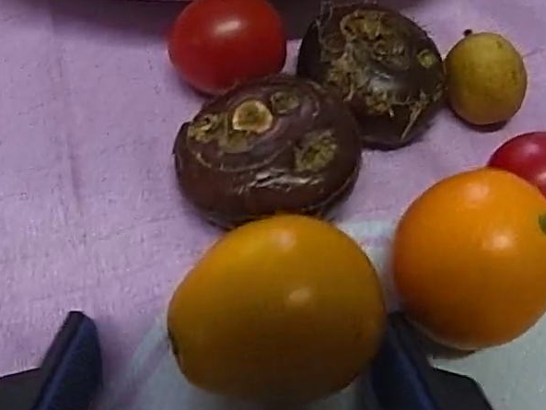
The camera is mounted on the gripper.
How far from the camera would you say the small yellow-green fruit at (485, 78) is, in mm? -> 141
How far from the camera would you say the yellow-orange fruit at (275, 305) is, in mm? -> 95
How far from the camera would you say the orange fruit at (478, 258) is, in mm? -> 97
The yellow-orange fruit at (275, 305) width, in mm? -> 40
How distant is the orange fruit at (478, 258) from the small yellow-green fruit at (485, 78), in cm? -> 6.5
